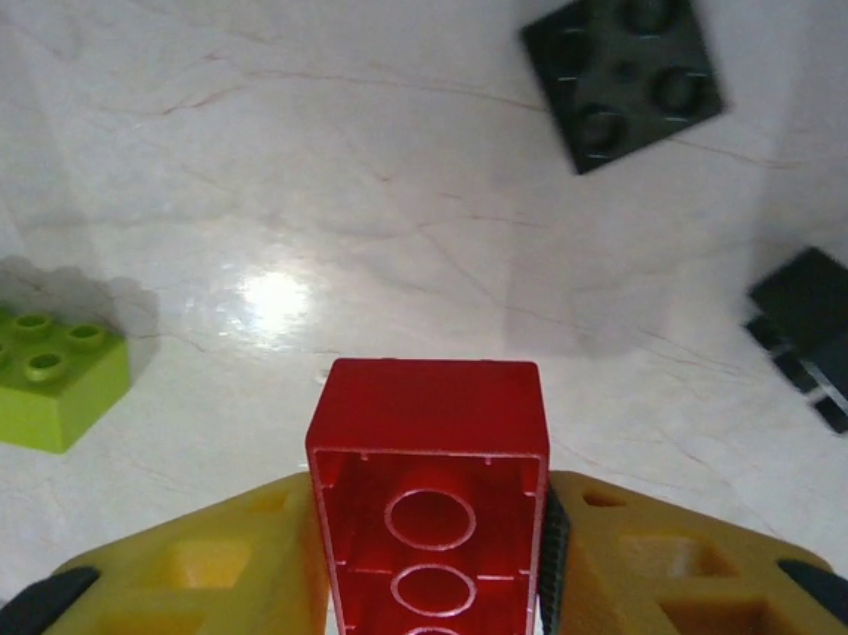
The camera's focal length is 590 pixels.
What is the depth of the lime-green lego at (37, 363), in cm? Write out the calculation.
Physical size: about 3.6 cm
Edge pixels: (21, 444), (48, 315)
Size in the image = sqrt((48 - 21)^2 + (444 - 315)^2) = 132 px
Distance from the camera = focal length * physical size / size in the image = 590 * 3.6 / 132 = 16.1 cm
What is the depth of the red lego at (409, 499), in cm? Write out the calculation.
Physical size: about 3.0 cm
Edge pixels: (318, 499), (543, 499)
Size in the image = 543 - 318 = 225 px
Distance from the camera = focal length * physical size / size in the image = 590 * 3.0 / 225 = 7.9 cm
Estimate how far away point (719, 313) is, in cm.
14.9
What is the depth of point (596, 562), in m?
0.063
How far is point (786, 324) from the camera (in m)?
0.127
